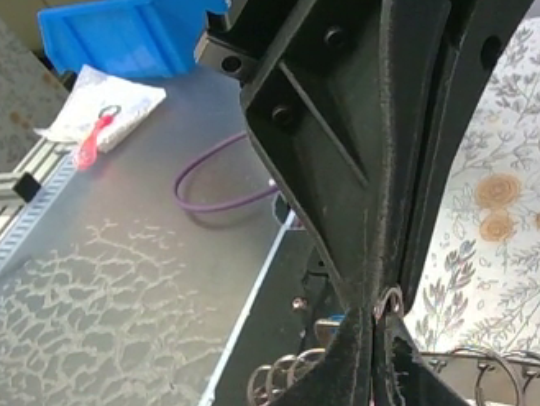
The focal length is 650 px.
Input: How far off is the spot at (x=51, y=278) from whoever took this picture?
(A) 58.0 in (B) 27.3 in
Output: B
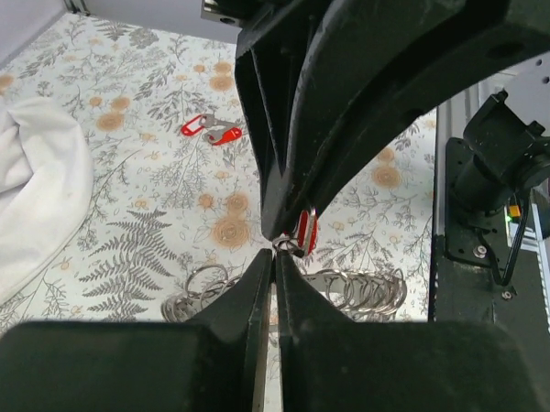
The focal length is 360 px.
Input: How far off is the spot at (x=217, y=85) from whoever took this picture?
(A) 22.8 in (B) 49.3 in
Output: A
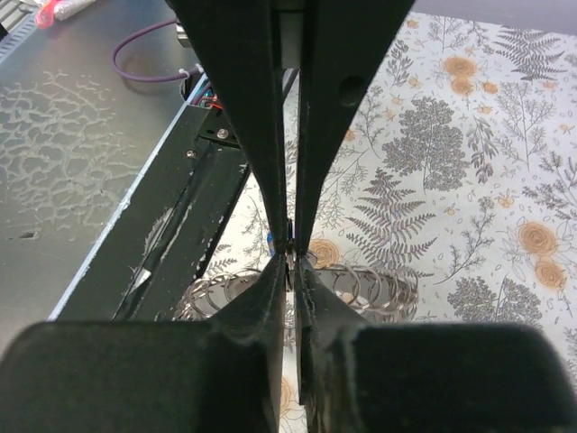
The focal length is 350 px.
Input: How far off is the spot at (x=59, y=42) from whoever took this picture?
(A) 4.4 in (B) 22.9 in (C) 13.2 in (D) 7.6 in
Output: B
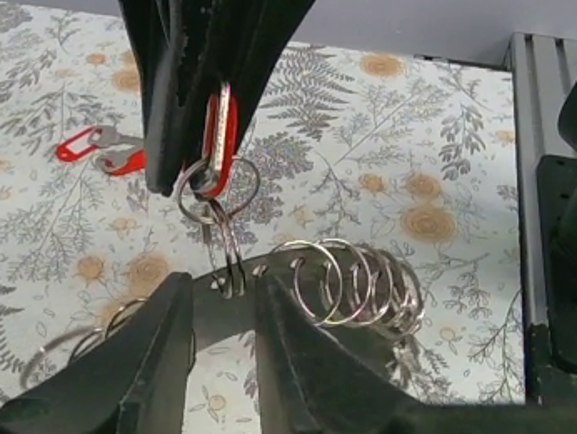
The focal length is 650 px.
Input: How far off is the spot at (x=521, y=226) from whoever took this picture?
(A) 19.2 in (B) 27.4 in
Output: A
